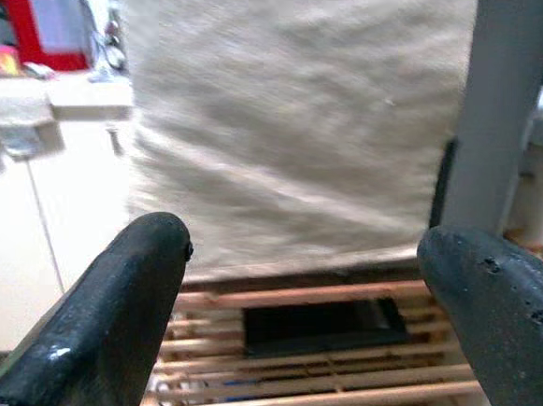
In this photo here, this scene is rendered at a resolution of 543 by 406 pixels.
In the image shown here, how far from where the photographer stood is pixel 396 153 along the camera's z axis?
360 millimetres

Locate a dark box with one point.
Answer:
[316, 326]

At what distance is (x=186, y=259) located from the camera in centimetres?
10.4

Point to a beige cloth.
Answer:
(296, 117)

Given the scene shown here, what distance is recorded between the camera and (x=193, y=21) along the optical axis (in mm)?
304

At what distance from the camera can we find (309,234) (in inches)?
15.24

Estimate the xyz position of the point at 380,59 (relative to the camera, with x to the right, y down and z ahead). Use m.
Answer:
(0.094, -0.124, 0.320)

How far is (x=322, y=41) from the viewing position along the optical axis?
1.022 feet

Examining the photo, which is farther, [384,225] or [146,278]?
[384,225]

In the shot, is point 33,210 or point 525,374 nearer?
point 525,374

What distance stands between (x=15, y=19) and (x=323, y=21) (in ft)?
3.121

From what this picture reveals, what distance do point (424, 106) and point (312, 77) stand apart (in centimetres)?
10.9

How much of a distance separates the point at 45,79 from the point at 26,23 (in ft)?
0.594

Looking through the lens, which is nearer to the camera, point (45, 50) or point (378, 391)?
point (378, 391)

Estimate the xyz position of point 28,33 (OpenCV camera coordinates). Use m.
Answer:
(-0.598, -0.419, 0.937)

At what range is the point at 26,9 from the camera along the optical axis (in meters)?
0.918

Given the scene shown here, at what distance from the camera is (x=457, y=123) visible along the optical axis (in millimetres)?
354

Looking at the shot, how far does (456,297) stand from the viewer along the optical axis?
0.280 ft

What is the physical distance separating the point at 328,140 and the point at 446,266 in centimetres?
27.0
